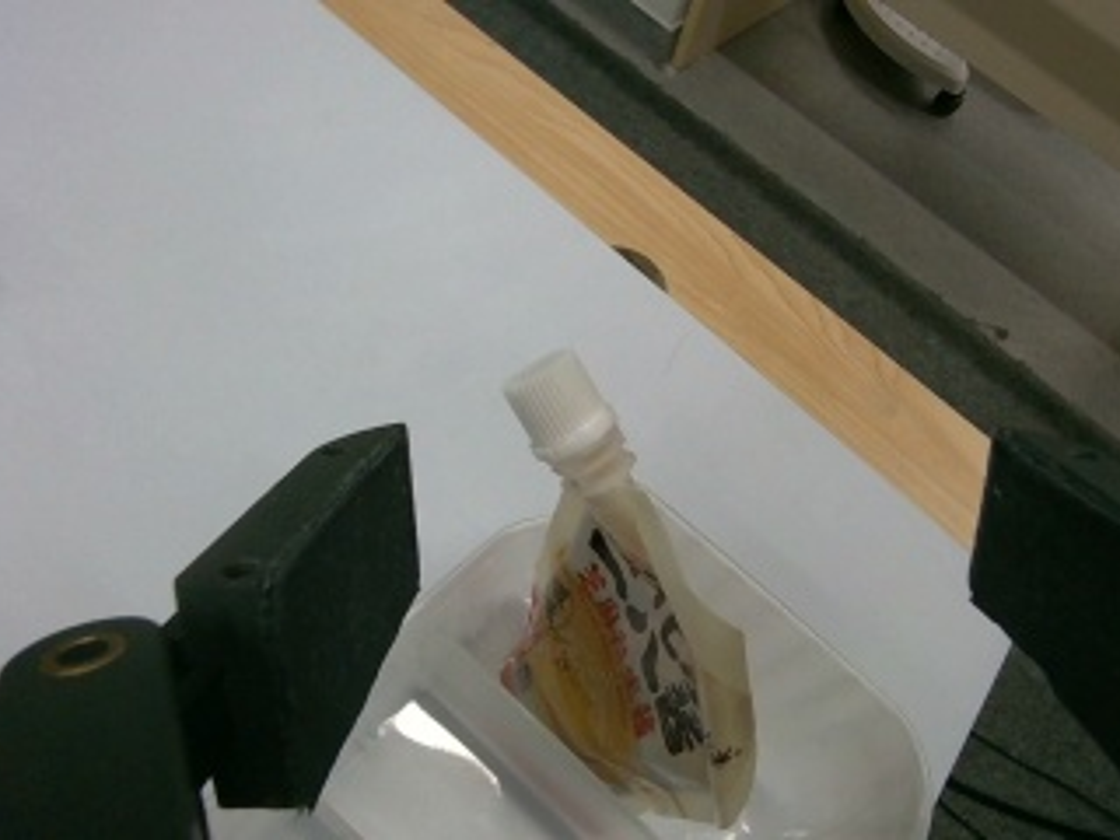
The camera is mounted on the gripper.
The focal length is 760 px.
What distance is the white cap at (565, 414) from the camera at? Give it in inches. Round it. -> ~6 in
